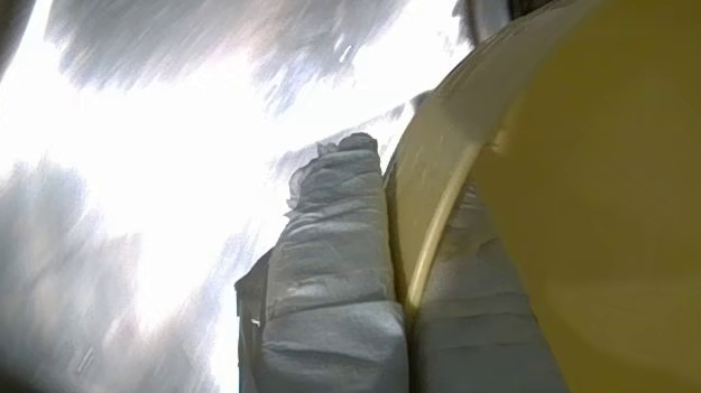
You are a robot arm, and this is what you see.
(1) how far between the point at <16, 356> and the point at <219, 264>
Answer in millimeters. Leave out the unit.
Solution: 112
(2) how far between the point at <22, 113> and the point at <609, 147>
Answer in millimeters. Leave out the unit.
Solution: 282
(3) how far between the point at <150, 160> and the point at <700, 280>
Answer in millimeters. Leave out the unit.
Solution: 244
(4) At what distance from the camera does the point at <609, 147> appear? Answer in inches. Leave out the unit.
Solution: 6.7
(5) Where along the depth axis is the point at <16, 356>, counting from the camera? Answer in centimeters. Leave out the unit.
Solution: 34.7
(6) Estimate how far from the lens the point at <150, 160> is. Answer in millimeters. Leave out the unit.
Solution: 340
